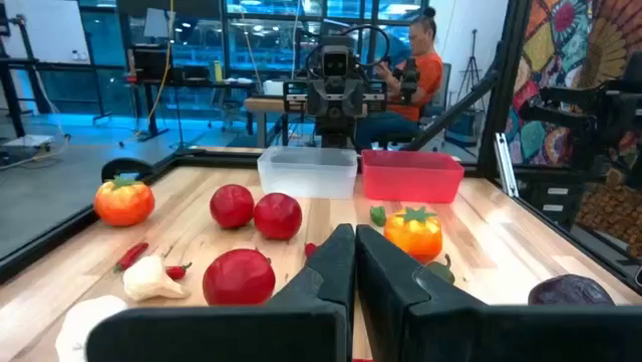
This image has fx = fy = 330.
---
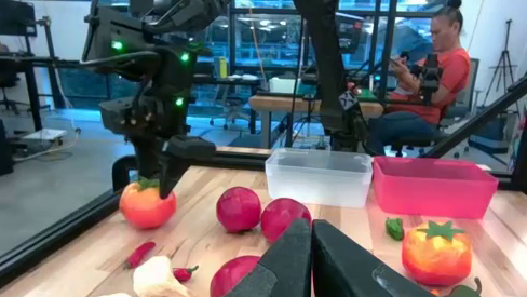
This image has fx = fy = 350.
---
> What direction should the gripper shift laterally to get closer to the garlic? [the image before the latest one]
left
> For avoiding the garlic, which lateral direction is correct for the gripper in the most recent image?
right
